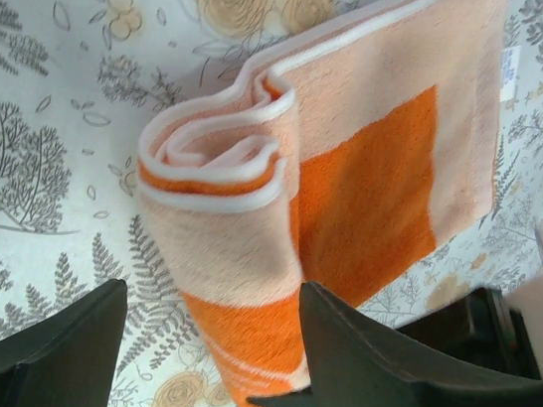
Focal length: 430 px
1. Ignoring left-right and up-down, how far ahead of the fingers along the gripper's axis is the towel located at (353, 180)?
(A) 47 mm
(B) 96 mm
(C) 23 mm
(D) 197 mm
(B) 96 mm
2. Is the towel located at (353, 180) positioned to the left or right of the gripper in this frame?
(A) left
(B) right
(B) right
